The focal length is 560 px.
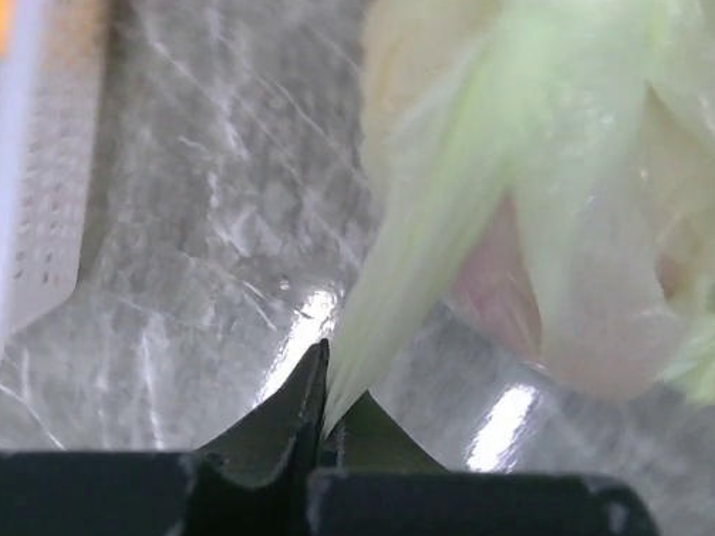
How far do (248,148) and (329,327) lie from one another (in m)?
0.100

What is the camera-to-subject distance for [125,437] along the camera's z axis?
28.9cm

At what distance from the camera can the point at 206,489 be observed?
39mm

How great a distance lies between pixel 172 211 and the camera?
28.9cm

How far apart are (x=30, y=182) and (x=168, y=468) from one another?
7.59 inches

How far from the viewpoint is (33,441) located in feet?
0.966

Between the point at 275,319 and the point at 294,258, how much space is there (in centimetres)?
3.3

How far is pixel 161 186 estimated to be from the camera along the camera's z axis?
290 millimetres

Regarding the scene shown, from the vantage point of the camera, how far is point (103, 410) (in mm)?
291

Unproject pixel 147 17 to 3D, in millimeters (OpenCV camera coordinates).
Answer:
(-109, -129, 292)

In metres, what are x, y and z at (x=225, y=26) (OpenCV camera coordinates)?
(-0.067, -0.123, 0.288)

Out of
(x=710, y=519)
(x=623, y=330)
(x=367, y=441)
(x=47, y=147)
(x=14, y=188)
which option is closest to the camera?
(x=367, y=441)

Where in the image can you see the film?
[506, 269]

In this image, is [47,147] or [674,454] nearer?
[47,147]

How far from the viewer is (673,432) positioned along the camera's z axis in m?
0.263

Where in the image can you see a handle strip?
[428,222]

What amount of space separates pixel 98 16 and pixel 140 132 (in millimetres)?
56

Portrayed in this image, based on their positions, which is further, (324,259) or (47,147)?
(324,259)

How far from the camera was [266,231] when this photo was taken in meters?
0.284
